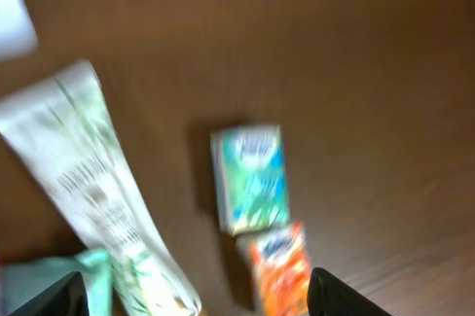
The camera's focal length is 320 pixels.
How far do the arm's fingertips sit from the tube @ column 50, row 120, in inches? 5.0 inches
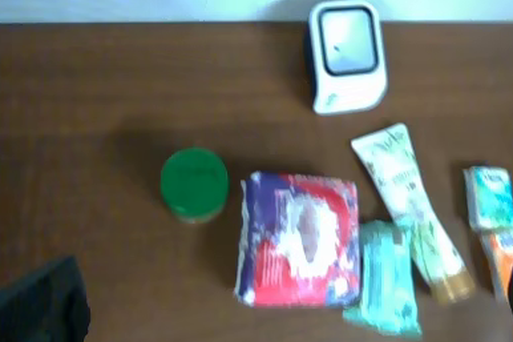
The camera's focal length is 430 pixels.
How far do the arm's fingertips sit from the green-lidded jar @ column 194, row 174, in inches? 13.8 inches
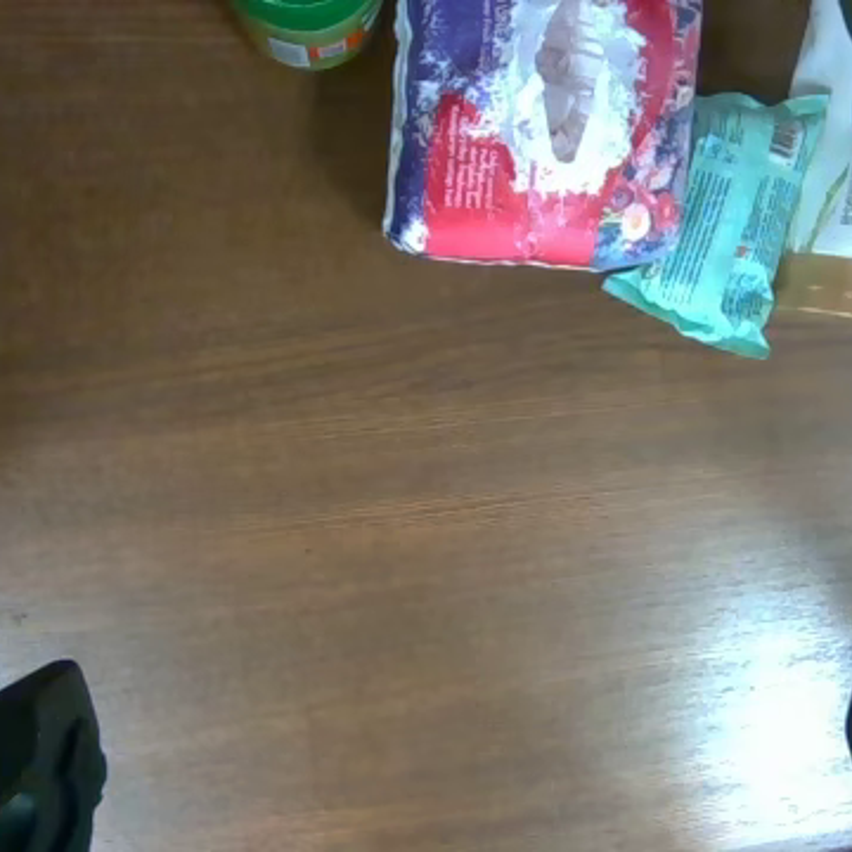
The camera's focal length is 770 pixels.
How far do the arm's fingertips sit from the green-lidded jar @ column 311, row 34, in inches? 11.0 inches
